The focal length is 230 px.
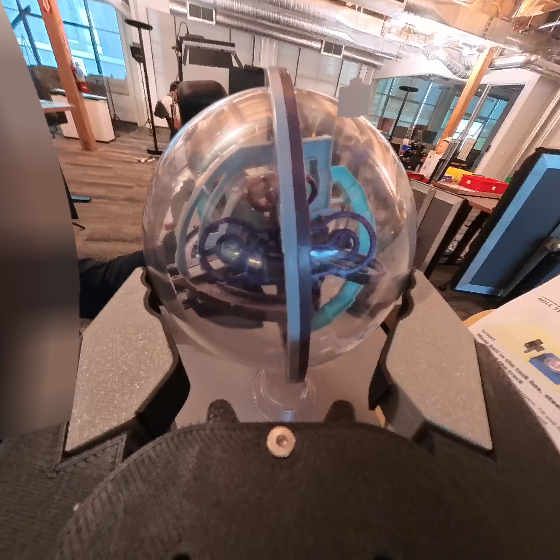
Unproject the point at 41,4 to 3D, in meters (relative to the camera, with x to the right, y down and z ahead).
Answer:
(-3.306, -3.824, 3.258)

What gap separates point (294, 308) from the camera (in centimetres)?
8.1

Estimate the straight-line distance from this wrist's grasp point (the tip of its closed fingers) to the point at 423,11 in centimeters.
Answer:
587.9

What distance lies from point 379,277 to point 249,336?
62 millimetres

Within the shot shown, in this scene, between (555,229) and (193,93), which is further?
(555,229)

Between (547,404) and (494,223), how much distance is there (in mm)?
398

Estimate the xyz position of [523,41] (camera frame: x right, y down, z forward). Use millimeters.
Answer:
(4354, -4265, 4198)

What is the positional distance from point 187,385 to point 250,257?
4.9cm

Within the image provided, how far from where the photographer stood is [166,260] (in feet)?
0.336

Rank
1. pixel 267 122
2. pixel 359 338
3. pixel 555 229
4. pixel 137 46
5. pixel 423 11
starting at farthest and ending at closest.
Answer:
pixel 137 46 → pixel 423 11 → pixel 555 229 → pixel 359 338 → pixel 267 122

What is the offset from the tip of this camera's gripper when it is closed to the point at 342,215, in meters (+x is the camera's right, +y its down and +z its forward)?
(0.025, -0.012, -0.059)

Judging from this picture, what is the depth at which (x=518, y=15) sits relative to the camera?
3.991 meters

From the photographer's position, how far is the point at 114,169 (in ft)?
12.154

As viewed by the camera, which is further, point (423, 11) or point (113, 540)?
point (423, 11)

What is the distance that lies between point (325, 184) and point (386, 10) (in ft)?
18.489

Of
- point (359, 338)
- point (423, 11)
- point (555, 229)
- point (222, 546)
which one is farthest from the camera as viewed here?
point (423, 11)

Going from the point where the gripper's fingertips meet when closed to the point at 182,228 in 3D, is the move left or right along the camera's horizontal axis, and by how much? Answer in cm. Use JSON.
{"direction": "left", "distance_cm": 4.0}

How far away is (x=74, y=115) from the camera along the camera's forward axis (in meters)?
4.033

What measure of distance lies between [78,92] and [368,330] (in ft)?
19.593

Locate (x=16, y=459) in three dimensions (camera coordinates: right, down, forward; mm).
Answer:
(-56, 38, 50)

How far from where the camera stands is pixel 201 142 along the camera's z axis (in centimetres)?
9.8

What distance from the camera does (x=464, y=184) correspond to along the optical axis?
2498 millimetres

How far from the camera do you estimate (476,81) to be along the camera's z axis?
188.34 inches

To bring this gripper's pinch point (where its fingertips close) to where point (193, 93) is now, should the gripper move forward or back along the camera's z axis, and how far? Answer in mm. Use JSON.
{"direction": "forward", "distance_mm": 52}

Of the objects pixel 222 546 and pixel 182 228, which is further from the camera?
pixel 182 228

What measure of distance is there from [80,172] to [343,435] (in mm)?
4640

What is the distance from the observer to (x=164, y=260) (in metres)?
0.103
